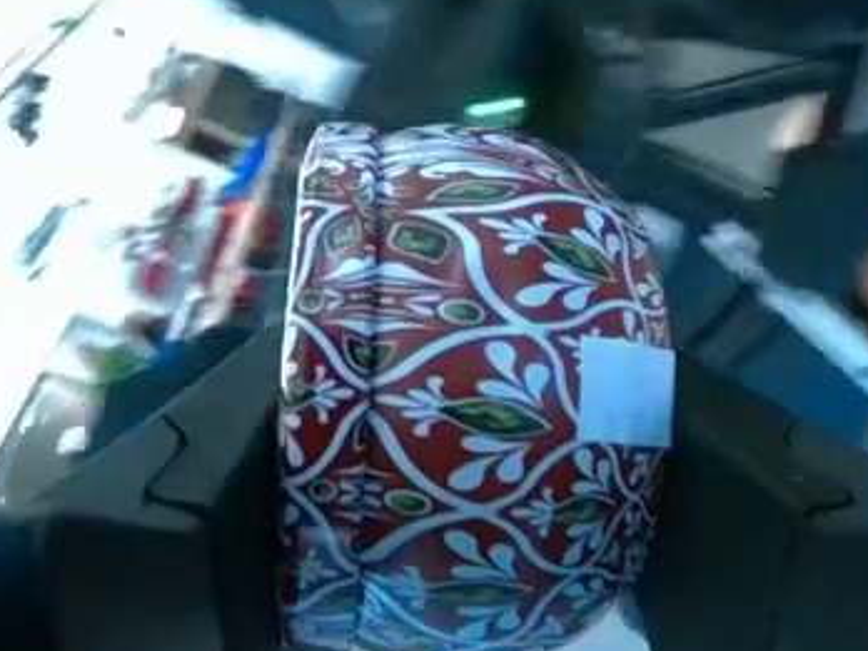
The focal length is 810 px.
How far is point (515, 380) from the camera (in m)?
0.08
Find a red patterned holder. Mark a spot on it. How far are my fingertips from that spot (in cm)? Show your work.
Where the fingertips would meet: at (460, 351), depth ≈ 10.9 cm
Red patterned holder: at (475, 380), depth ≈ 7.5 cm
Forward = object depth − fingertip depth = 7.5 − 10.9 = -3.4 cm
Right of the fingertips ≈ -0.2 cm
Down from the fingertips ≈ -0.3 cm
Straight-line distance = √(forward² + right² + down²) = √((-3.4)² + (-0.2)² + (-0.3)²) = 3.4 cm
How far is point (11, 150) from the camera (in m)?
3.58
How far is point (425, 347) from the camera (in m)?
0.08
